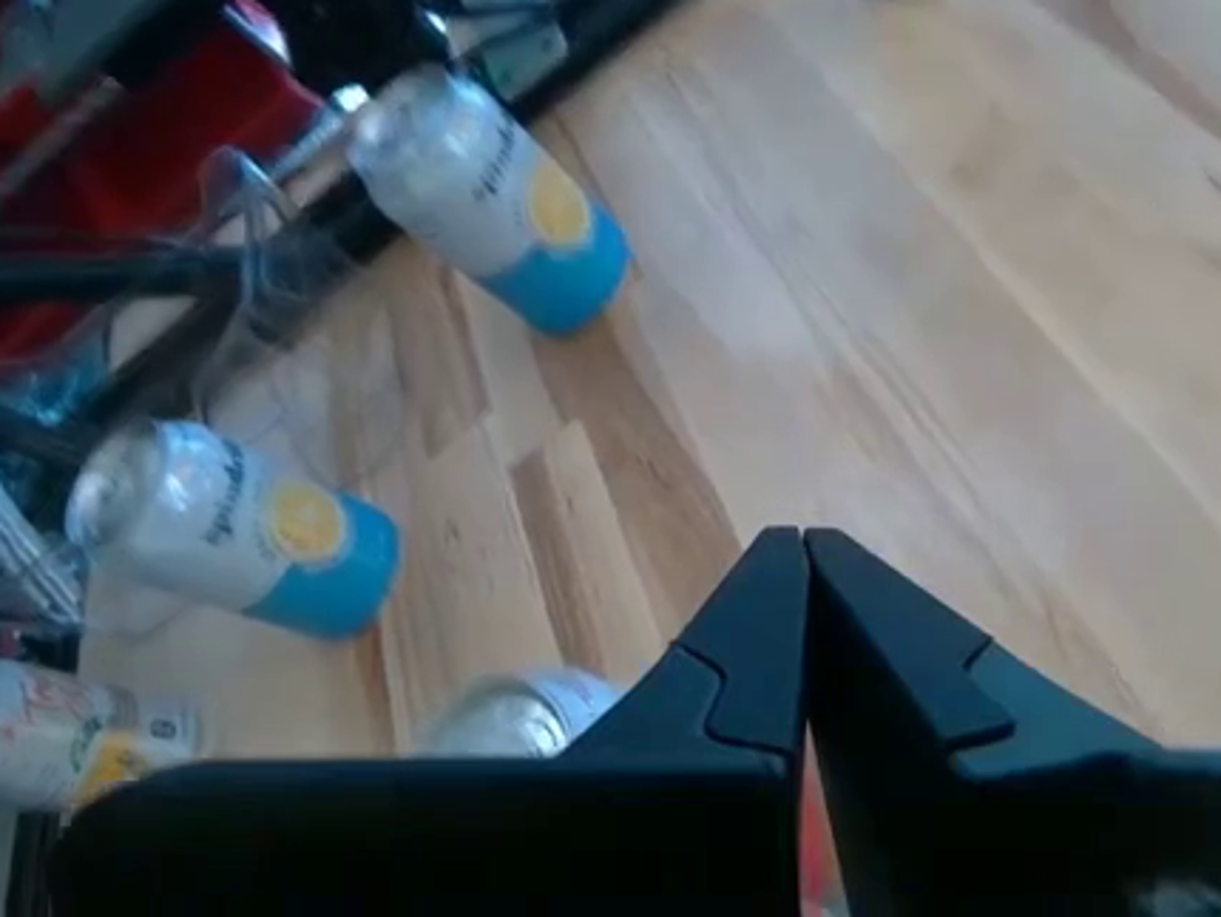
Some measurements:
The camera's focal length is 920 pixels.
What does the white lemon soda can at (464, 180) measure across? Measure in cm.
Maybe 6.2 cm.
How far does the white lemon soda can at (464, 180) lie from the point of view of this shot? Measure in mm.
Roughly 368 mm from the viewpoint.
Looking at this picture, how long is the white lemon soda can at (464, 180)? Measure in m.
Probably 0.132 m.
